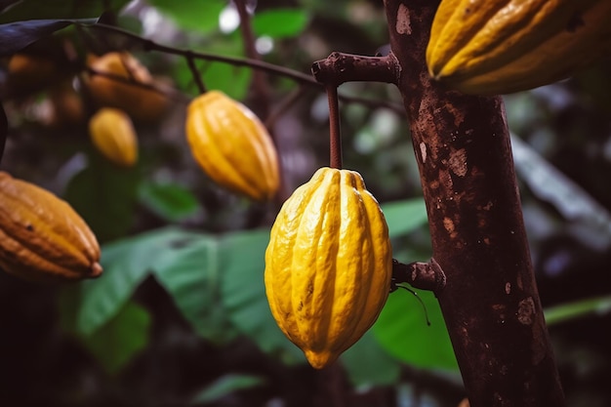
Question: what is distance of the green leaf seen at (252, 294) to the camera
I need it in cm. Answer in JSON.
Answer: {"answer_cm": 114.9}

Question: the depth at the small twig seen at (241, 61)? I need it in cm. Answer in JSON.
Answer: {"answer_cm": 86.0}

Question: Need depth of the branch node seen at (355, 68) from the camera. I need it in cm. Answer in JSON.
Answer: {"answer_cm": 63.8}

